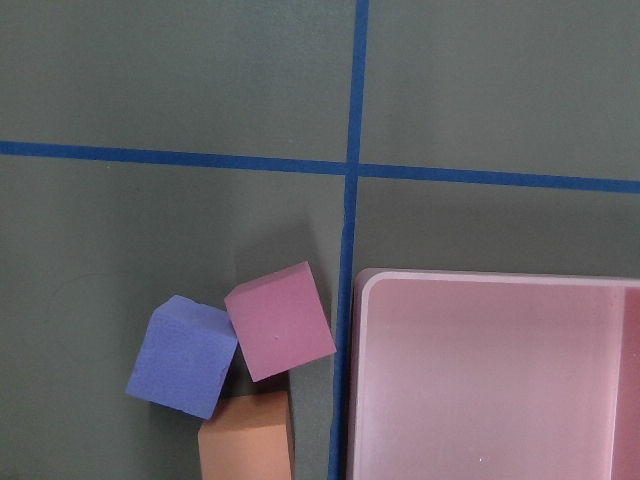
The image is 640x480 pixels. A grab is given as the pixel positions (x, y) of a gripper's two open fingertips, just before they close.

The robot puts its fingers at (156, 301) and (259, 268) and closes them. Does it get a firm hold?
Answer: No

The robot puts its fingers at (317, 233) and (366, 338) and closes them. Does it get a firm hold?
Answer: No

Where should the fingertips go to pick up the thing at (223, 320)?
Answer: [[211, 293], [279, 374]]

